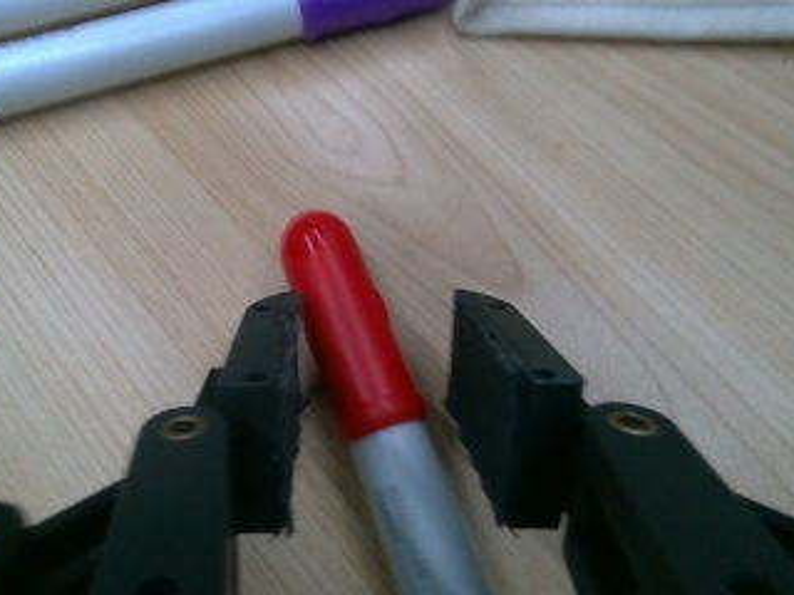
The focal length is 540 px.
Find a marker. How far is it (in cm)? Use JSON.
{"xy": [378, 402], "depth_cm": 8.5}
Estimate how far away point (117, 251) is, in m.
0.129
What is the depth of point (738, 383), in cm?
11.3
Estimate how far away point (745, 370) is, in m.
0.114
